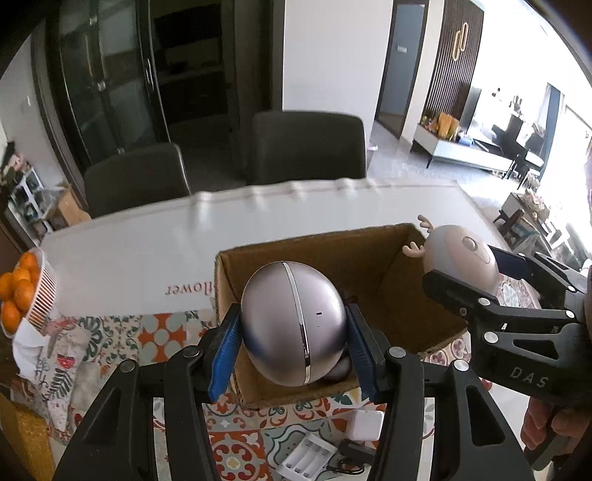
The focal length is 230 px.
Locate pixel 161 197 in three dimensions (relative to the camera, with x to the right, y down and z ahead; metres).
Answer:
(-0.352, -0.146, 0.521)

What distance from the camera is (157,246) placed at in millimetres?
412

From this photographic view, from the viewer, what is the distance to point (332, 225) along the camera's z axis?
1.516 feet

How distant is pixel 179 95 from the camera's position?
2196 millimetres

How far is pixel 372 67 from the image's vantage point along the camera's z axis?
94.0 cm

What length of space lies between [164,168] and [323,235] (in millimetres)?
483

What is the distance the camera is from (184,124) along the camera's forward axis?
258.1 cm

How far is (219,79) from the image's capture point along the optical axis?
218.0cm

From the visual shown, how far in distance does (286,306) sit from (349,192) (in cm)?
49.0

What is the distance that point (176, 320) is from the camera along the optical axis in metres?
0.323

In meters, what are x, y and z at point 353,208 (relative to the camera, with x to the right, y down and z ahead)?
(0.137, -0.097, 0.496)

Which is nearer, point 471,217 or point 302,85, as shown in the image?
point 471,217

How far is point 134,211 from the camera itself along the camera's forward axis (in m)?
0.478

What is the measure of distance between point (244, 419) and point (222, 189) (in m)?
1.637

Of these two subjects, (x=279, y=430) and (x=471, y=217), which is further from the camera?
(x=471, y=217)

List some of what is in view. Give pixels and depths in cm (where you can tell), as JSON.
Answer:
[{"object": "open cardboard box", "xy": [374, 259], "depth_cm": 29.3}, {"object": "white battery charger", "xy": [307, 459]}, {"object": "silver egg-shaped gadget", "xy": [294, 320], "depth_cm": 9.4}]

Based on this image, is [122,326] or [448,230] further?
[122,326]

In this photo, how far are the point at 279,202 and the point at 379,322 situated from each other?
0.326m
